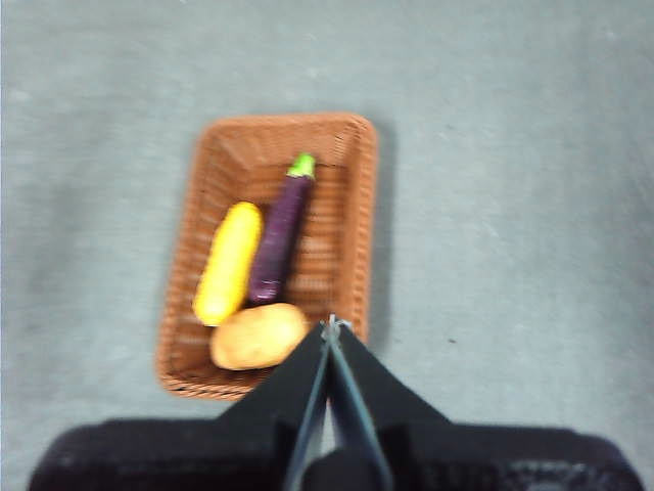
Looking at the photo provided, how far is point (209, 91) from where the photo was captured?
23.95 inches

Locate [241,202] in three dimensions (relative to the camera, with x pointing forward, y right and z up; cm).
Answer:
(53.9, -11.0, 4.9)

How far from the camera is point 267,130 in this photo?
1.641 ft

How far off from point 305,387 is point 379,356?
389mm

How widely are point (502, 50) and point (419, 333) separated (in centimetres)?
36.1

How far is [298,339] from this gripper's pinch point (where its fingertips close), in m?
0.299

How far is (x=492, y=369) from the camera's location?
448 millimetres

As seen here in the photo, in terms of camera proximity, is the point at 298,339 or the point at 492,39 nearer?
the point at 298,339

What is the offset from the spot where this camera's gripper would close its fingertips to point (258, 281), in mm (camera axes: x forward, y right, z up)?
(316, -75, -11)

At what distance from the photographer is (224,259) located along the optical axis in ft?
1.497

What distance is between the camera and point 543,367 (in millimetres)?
442

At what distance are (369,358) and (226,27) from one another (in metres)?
0.651

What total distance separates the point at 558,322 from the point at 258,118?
374mm

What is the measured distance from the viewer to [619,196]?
485mm

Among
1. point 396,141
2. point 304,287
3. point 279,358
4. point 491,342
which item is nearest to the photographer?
point 279,358

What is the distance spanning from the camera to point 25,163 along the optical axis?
612 mm

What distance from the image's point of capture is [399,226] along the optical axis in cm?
50.9

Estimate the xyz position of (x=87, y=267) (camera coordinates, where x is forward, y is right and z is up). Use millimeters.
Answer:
(547, -293, -28)

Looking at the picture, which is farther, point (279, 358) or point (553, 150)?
point (553, 150)

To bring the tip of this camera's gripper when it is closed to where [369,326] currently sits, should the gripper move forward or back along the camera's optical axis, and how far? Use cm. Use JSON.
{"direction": "forward", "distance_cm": 34.3}

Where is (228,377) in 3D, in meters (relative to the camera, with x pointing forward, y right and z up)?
(0.432, -0.100, -0.125)

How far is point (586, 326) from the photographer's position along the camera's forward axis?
1.472 ft

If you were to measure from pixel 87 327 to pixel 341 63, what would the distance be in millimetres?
440

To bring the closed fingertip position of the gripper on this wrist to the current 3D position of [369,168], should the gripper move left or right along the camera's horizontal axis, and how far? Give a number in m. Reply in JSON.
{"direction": "right", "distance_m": 0.035}

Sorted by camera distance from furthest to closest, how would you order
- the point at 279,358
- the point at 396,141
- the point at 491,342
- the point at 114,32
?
the point at 114,32
the point at 396,141
the point at 491,342
the point at 279,358

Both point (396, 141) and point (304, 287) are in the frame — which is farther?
point (396, 141)

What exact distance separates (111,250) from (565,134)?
0.539 meters
